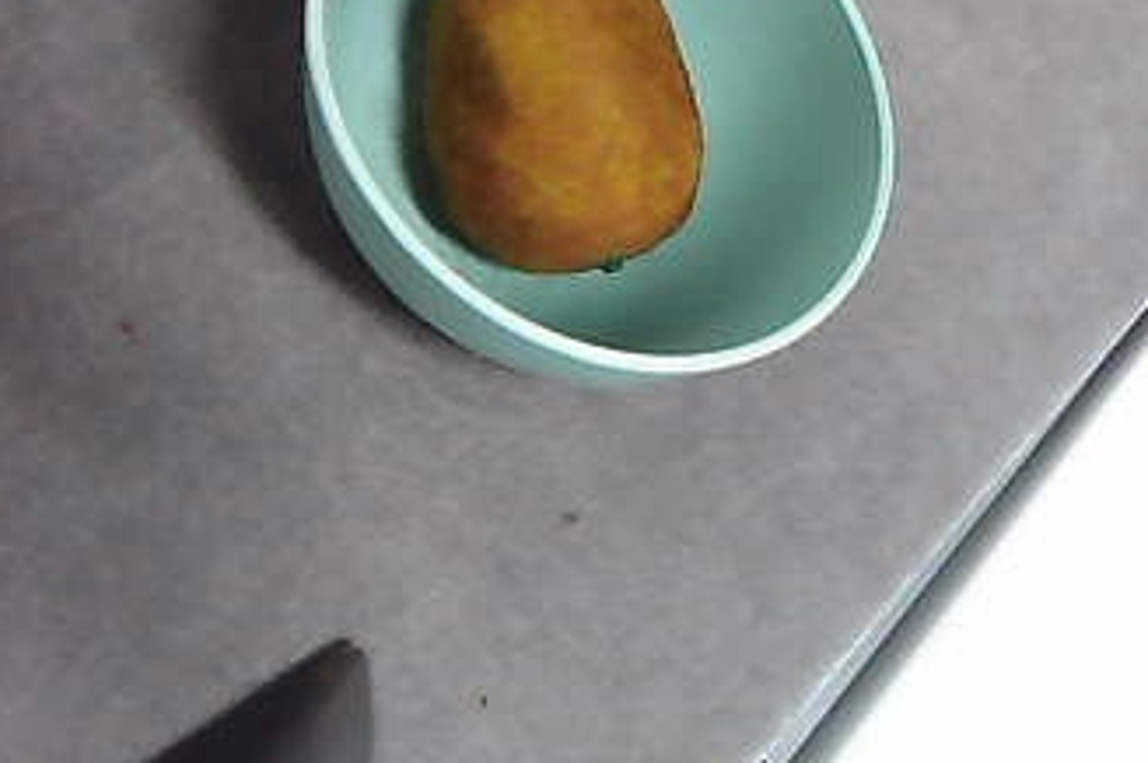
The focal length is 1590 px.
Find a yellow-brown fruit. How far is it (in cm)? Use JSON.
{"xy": [561, 99], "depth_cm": 30.7}
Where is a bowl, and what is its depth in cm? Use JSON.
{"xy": [820, 204], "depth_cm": 33.8}
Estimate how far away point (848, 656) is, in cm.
34.7
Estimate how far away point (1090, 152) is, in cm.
43.6
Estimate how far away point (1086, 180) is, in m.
0.432
